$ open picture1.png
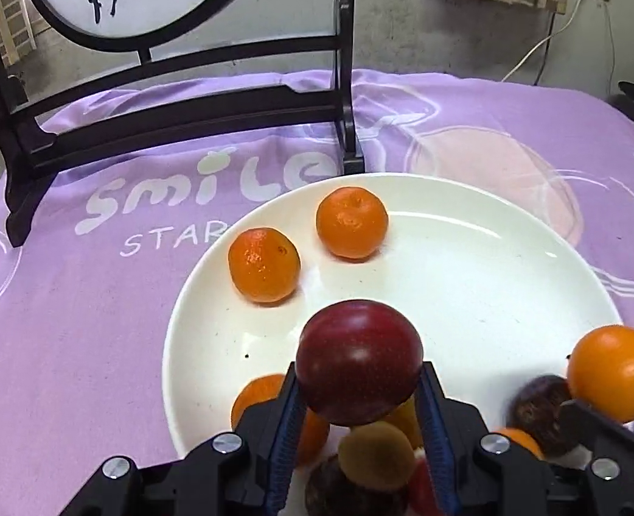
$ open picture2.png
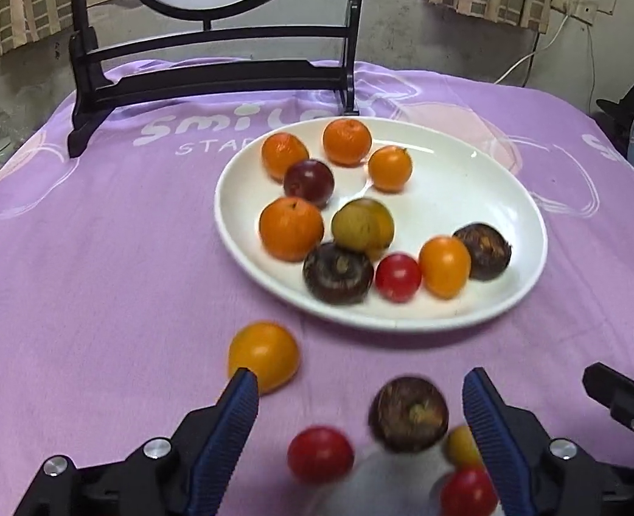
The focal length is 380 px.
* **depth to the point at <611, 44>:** 83.5 cm
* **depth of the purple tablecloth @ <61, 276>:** 24.7 cm
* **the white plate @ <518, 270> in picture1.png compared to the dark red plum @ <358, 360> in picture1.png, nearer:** the dark red plum
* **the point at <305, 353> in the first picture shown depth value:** 10.2 cm
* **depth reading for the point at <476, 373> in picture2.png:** 10.5 cm
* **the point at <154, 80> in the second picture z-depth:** 41.3 cm
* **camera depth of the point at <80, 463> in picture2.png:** 15.7 cm
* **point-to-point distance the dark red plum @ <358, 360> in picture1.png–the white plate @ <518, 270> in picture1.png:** 18.3 cm
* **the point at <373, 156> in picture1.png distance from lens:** 32.9 cm
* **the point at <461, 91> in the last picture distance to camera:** 49.1 cm
